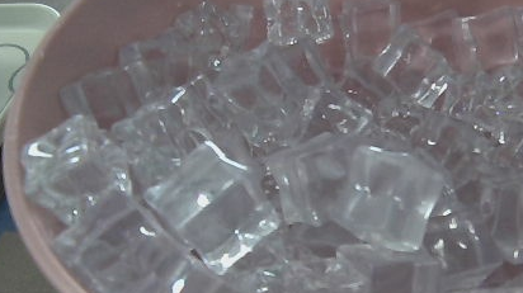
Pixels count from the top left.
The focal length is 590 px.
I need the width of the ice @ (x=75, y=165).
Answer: ~24 millimeters.
